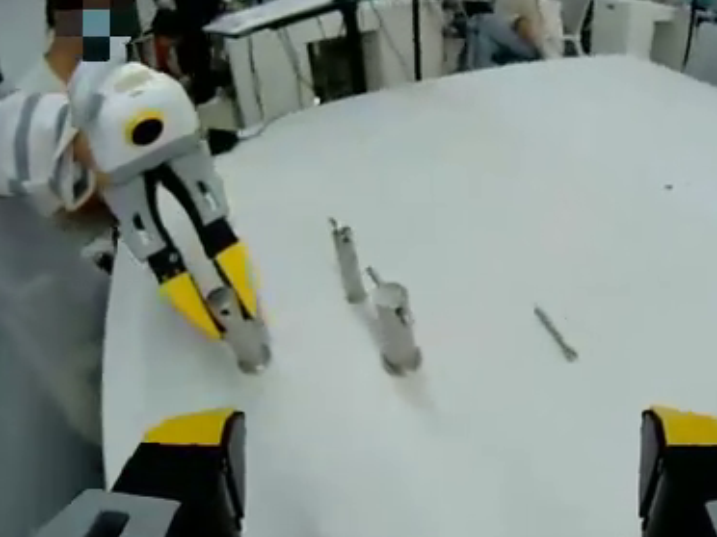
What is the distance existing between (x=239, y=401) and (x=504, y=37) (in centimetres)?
219.9

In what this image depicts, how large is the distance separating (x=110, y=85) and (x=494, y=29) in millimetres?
2173

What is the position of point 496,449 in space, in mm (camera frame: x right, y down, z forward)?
(72, 103, 203)

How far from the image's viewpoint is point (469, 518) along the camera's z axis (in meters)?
0.177

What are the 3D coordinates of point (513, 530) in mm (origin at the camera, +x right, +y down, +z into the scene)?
(71, 136, 167)

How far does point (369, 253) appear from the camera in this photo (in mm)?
346

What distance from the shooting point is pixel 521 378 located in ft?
0.767

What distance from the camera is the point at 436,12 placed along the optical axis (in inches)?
72.64

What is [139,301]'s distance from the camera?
345 mm

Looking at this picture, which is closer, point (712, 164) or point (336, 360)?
point (336, 360)

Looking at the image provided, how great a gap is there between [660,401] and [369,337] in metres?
0.199

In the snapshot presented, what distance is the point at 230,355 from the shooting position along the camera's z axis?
0.938ft

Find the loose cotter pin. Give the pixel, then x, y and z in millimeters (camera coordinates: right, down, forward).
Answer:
(554, 332), at (130, 45, 251)

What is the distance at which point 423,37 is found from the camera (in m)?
1.916

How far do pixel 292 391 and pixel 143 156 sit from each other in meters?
0.178

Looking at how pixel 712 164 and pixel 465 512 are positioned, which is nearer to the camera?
pixel 465 512

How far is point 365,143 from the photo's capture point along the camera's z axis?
510 mm

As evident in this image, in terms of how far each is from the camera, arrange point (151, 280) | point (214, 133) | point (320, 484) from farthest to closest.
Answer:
point (214, 133), point (151, 280), point (320, 484)
